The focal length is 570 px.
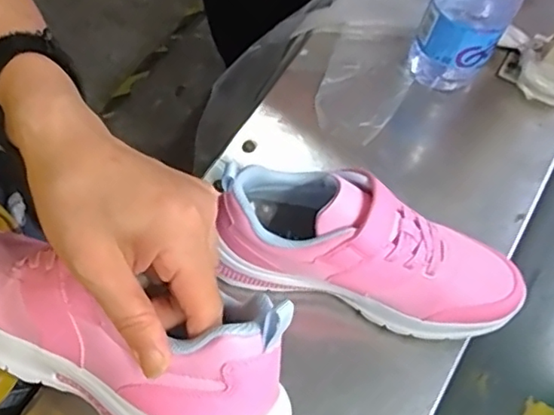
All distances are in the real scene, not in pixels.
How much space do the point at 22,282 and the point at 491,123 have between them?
0.500m

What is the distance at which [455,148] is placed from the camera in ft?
2.033

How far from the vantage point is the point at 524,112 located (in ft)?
2.082

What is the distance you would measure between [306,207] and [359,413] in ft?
0.569

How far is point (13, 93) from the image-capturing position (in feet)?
0.900

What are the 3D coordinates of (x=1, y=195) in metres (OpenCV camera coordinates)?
(-0.225, -0.010, 0.441)

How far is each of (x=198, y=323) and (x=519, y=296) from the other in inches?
11.57

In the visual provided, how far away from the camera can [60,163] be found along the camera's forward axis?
0.246m

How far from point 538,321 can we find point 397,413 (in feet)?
0.544

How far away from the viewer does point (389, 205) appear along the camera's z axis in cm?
43.3

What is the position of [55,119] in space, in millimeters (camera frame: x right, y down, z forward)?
(-106, -41, 262)

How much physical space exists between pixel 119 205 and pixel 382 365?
309 mm

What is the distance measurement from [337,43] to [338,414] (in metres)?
0.392

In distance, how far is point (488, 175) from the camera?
1.964ft

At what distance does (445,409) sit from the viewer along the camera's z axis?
0.491 m

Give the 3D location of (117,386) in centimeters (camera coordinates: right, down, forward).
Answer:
(-8.4, 9.4, 28.4)

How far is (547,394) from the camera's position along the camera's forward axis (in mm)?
502

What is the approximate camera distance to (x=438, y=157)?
0.613m
